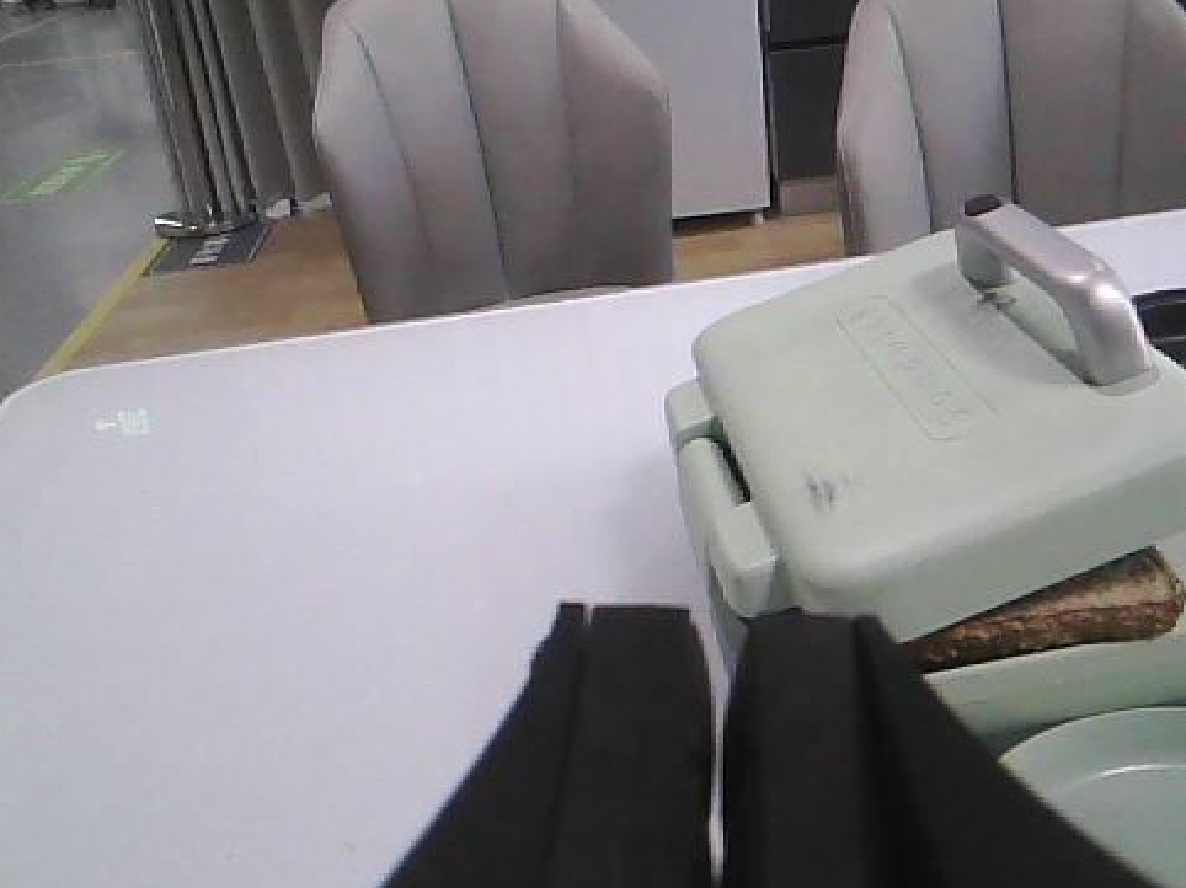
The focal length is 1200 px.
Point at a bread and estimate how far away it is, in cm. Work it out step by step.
Location: (1133, 596)
Endpoints: (958, 666), (1179, 581)
Apparent span = sqrt((1179 - 958)^2 + (666 - 581)^2) = 237 px
Physical span: about 8.2 cm
Depth = focal length * physical span / apparent span = 1200 * 8.2 / 237 = 41.5 cm
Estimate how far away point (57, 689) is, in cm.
54.7
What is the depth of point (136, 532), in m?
0.669
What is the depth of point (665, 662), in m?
0.103
